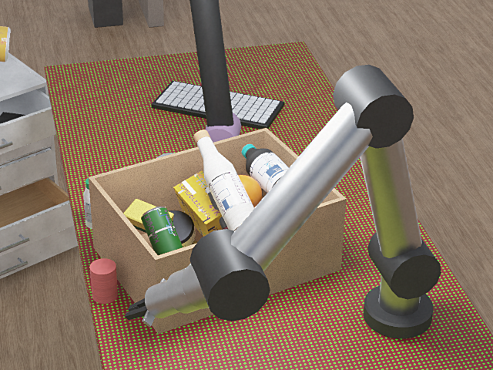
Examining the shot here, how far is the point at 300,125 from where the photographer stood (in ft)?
8.745

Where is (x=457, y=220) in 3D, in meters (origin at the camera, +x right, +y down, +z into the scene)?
(0.663, 0.112, 3.476)

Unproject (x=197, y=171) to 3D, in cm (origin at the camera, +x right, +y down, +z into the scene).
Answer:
(-10.0, -2.8, 227.0)

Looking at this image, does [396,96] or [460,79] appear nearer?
[396,96]

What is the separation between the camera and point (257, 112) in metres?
2.681

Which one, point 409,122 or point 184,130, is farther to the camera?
point 184,130

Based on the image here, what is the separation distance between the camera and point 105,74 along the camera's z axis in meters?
2.869

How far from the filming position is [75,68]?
2895mm

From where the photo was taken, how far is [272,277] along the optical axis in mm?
2106

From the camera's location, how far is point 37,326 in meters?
3.030

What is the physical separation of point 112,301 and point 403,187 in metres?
0.609

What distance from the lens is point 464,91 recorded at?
13.733 feet

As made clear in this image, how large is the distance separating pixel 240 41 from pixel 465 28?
95.2 cm

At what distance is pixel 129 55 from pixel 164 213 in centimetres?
239.9

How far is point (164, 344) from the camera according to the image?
6.571ft

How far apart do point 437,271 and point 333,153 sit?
372 mm

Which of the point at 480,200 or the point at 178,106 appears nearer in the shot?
the point at 178,106
